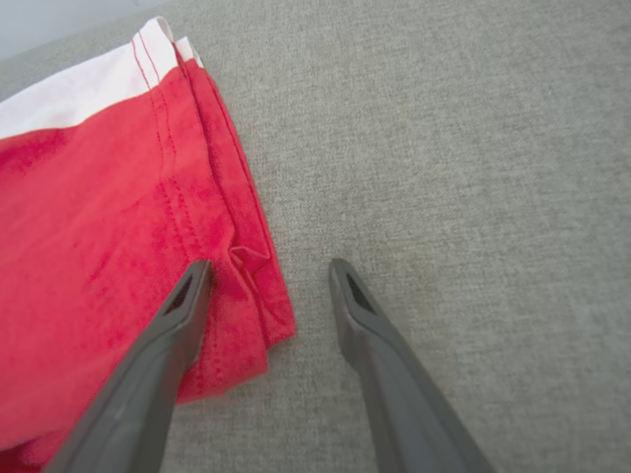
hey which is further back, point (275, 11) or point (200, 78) point (275, 11)
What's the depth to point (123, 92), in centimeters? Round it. 13
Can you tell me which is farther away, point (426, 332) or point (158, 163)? point (158, 163)
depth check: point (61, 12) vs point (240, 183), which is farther point (61, 12)
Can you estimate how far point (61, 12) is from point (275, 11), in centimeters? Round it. 32
